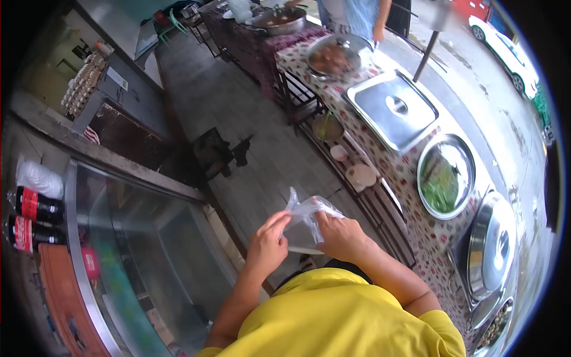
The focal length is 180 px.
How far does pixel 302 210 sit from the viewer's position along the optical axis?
15.74 inches

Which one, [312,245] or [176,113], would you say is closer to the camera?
[312,245]

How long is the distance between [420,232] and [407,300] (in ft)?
1.355

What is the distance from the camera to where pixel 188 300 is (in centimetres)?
102.6

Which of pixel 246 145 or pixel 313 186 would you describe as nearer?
pixel 313 186

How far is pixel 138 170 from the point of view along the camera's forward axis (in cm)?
70.4

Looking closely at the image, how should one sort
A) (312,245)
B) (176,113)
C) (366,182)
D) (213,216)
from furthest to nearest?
(176,113) → (213,216) → (366,182) → (312,245)

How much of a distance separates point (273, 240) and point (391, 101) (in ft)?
1.828

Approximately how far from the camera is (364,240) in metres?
0.275

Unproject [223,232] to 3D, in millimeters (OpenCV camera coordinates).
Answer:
(-407, 347, 1281)

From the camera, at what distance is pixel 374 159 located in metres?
0.585

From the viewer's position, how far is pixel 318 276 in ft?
1.347

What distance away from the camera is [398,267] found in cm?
26.0

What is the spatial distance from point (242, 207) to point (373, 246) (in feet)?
3.848

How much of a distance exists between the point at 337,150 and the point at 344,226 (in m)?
0.973

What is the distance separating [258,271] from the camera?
0.299 metres

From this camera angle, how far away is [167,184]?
0.899m

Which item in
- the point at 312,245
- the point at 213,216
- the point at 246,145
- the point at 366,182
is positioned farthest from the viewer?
the point at 246,145

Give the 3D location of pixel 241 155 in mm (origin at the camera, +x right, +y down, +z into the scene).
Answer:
(-317, -256, 1521)

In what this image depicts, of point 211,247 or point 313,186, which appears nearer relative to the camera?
point 211,247

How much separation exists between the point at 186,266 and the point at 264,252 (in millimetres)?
1070

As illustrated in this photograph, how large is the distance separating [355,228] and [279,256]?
14.5cm

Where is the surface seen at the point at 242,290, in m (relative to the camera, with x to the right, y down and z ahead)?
(-0.067, 0.193, 0.295)
